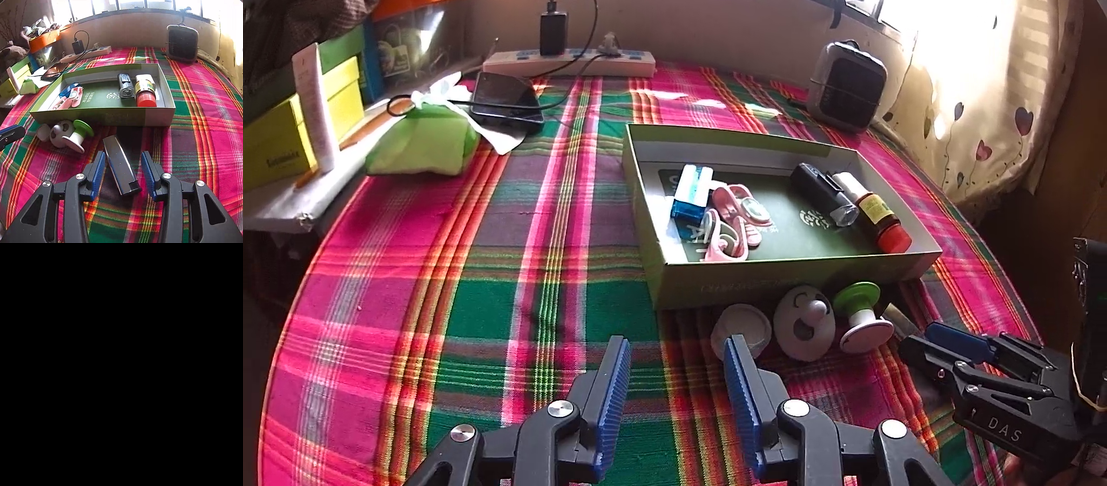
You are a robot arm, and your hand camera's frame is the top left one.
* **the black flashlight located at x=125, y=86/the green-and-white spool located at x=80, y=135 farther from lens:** The black flashlight.
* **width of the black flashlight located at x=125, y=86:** 23 millimetres.
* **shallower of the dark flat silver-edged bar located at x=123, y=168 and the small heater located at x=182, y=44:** The dark flat silver-edged bar.
